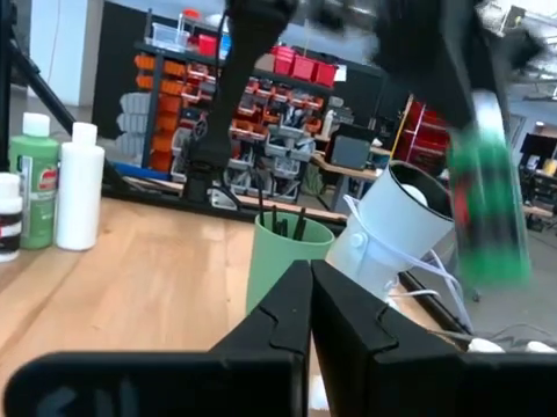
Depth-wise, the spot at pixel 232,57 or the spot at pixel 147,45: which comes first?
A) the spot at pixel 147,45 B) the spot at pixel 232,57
B
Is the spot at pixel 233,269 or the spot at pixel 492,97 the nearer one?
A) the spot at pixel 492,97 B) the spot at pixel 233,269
A
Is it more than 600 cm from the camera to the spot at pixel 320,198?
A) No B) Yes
A
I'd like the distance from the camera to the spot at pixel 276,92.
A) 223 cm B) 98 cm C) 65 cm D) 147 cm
A
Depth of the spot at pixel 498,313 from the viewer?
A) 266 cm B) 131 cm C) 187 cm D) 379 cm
A
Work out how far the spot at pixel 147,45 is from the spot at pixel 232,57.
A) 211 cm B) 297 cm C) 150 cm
A
